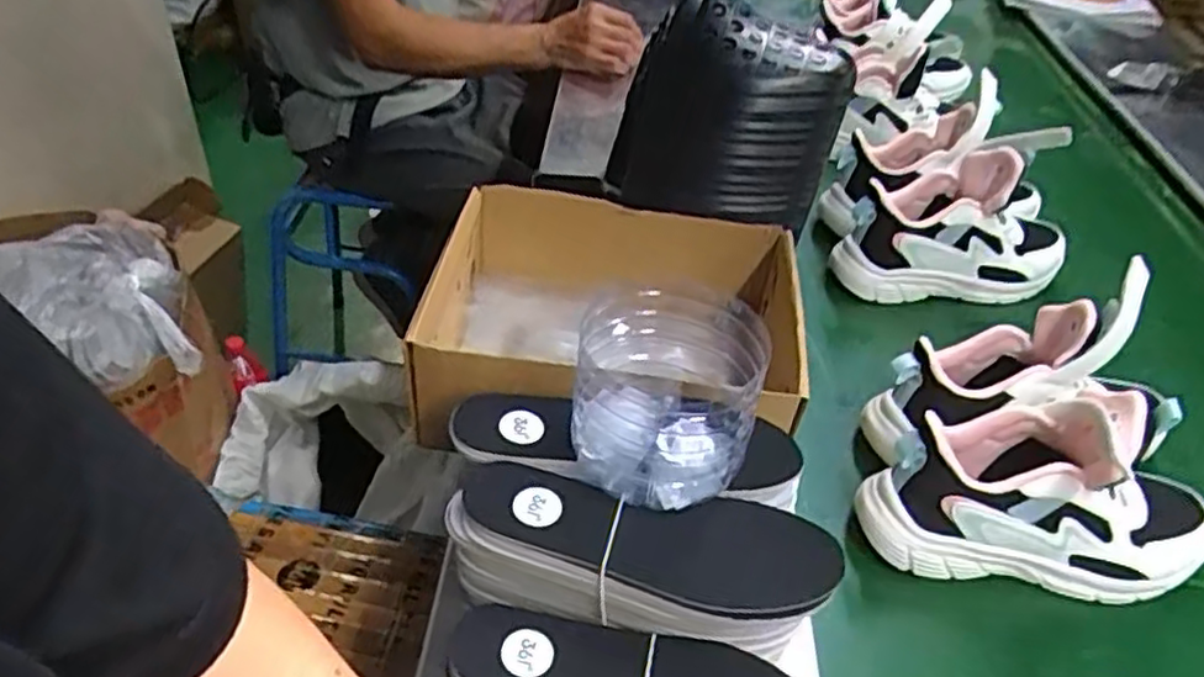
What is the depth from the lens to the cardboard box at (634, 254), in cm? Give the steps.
Edges: (403, 338), (805, 320)
Physical size across the line of sight ≈ 30.6 cm
Size in the image = √((805 - 403)² + (338 - 320)²) = 402 px
Focal length ≈ 820 px
Depth = focal length · physical size / size in the image = 820 · 30.6 / 402 = 62.4 cm
